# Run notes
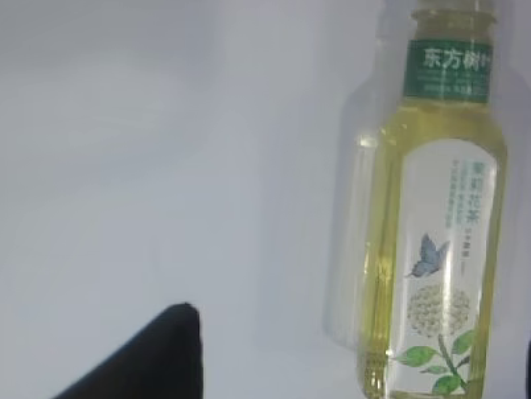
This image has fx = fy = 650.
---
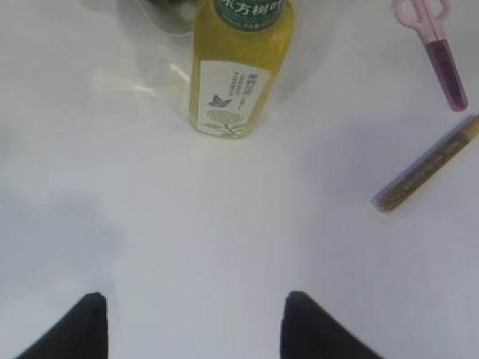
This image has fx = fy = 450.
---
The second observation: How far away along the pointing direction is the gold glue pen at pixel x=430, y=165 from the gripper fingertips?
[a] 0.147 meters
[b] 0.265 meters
[b] 0.265 meters
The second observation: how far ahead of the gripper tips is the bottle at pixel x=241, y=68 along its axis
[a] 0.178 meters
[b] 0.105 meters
[a] 0.178 meters
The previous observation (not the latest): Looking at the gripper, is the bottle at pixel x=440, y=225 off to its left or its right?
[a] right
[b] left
[a] right
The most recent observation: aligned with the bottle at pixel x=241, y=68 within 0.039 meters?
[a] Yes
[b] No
[b] No
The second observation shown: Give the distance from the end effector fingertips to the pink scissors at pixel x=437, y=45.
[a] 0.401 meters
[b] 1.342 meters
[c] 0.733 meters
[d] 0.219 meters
[a] 0.401 meters
